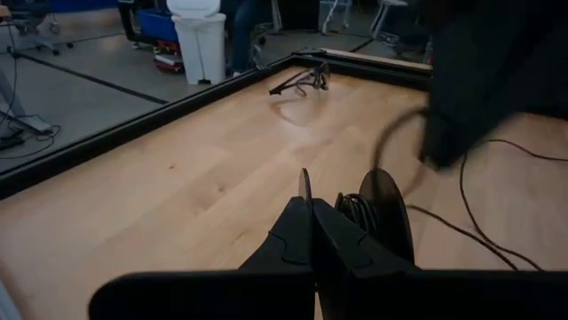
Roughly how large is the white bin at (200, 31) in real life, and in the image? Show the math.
Actual size ≈ 56.6 cm
Edges: (198, 19), (198, 81)
Apparent size = 81 - 19 = 62 px
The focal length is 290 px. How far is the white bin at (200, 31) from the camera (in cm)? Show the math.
Depth = focal length * actual size / apparent size = 290 * 56.6 / 62 = 264.7 cm
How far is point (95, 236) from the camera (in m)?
0.237
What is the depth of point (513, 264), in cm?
22.2
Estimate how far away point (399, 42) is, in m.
2.691
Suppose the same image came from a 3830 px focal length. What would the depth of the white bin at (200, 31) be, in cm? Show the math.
Depth = focal length * actual size / apparent size = 3830 * 56.6 / 62 = 3496.4 cm
